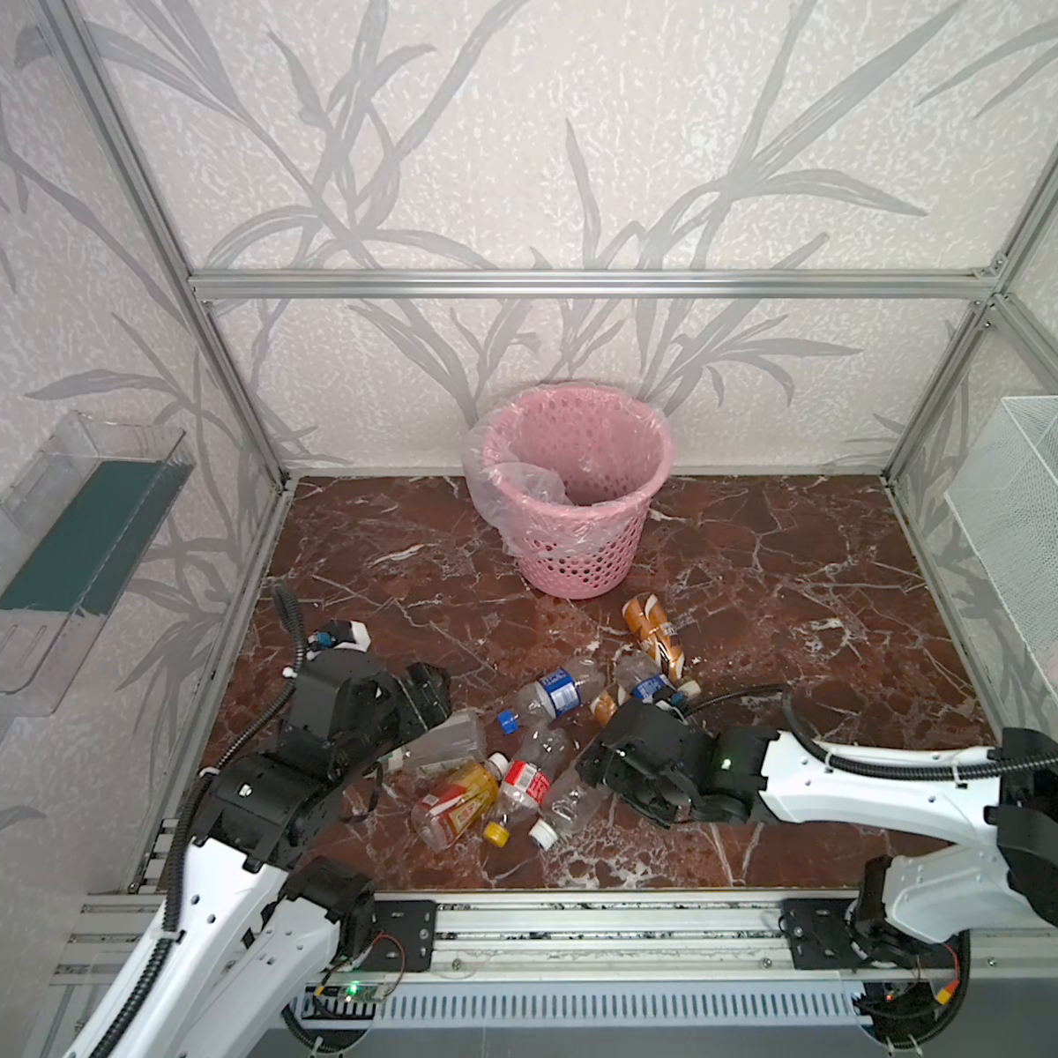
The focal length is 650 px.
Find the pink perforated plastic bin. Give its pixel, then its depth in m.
(571, 472), 1.110 m
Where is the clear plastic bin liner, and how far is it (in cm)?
(548, 465), 108.7 cm
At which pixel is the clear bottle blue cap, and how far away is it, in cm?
(562, 691), 89.4 cm
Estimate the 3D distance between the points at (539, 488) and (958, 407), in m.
0.761
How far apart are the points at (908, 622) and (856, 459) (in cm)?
38.0
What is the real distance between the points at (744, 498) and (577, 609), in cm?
40.2
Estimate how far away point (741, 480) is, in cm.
124.5
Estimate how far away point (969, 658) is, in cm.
104.3
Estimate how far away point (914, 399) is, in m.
1.169
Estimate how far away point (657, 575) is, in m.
1.097
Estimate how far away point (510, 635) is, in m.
1.021
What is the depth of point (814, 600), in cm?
106.2
